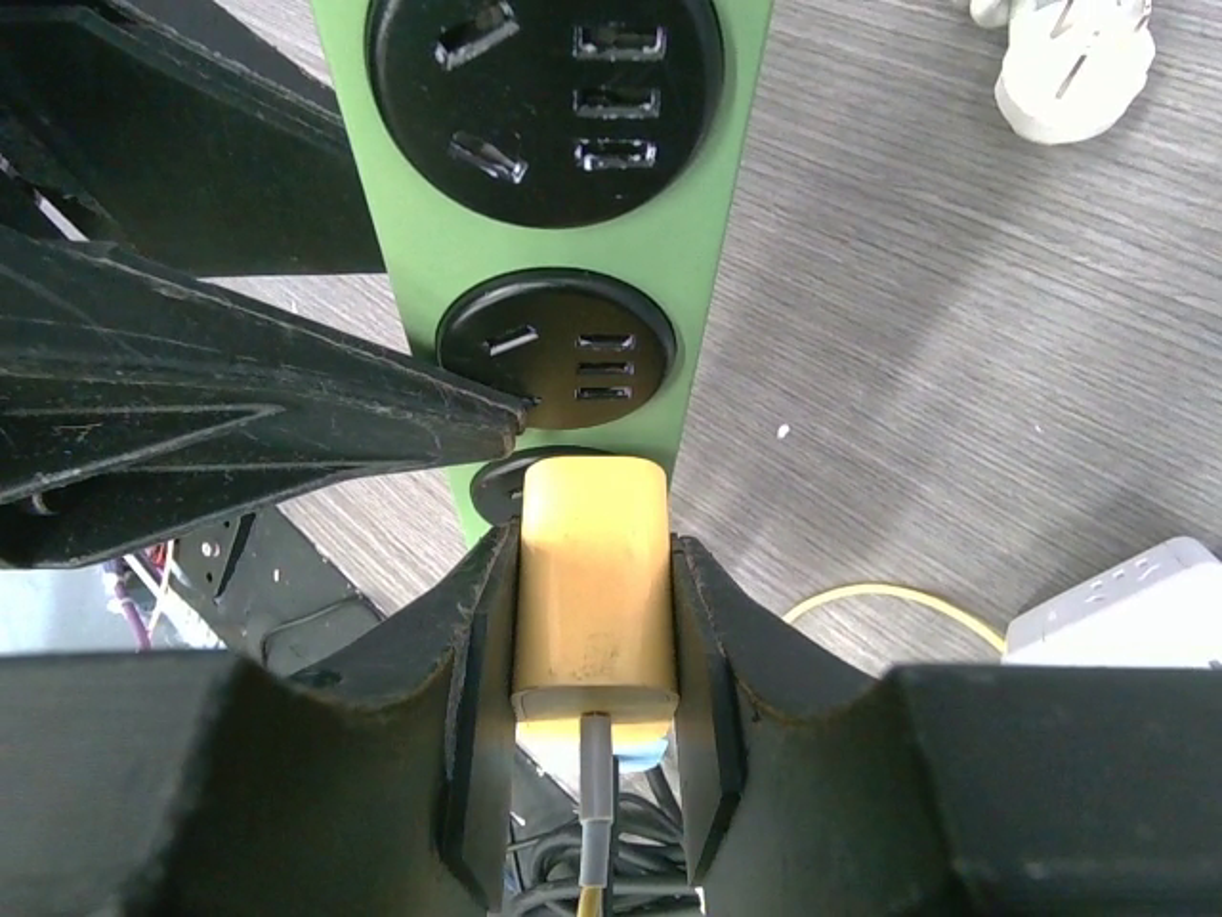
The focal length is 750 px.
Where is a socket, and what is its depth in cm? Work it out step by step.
Pixel: (545, 113)
Opposite edges: (380, 113), (715, 113)
Span in pixels = 715 - 380 = 335 px
Actual span ≈ 3.8 cm
Depth = focal length * actual span / span in pixels = 750 * 3.8 / 335 = 8.5 cm
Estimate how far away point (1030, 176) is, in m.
0.23
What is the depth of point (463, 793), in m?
0.08
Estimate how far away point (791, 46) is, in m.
0.26
